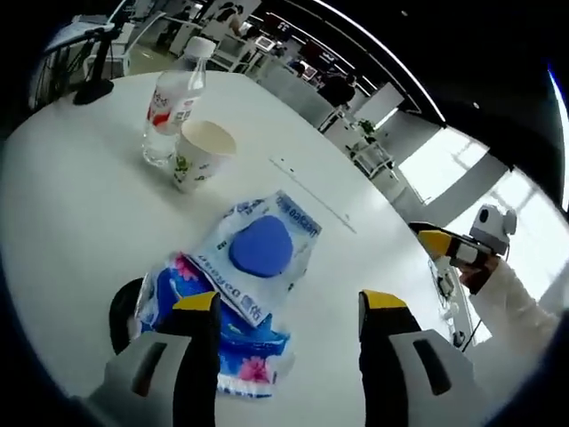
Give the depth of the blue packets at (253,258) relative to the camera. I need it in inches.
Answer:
In camera coordinates, the blue packets at (253,258) has a depth of 8.6 in.
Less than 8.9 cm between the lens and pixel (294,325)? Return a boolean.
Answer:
False
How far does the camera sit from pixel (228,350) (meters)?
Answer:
Looking through the camera, pixel (228,350) is about 0.117 m away.
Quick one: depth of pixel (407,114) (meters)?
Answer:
Pixel (407,114) has a depth from the camera of 4.552 m.
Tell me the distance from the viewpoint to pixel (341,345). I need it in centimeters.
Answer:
Along the camera's viewing axis, pixel (341,345) is 22.9 cm out.
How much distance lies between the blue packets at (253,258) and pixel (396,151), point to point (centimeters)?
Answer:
The segment joining the blue packets at (253,258) and pixel (396,151) has a length of 501.5 cm.
